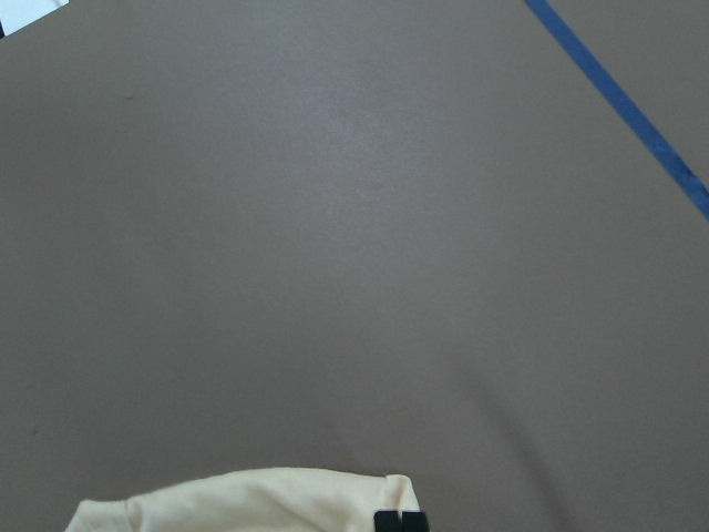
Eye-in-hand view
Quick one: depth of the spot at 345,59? Approximately 27 centimeters.
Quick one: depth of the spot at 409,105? Approximately 26 centimeters.
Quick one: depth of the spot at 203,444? Approximately 22 centimeters.
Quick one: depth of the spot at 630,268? Approximately 23 centimeters.
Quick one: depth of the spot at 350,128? Approximately 26 centimeters.
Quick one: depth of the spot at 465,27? Approximately 27 centimeters.
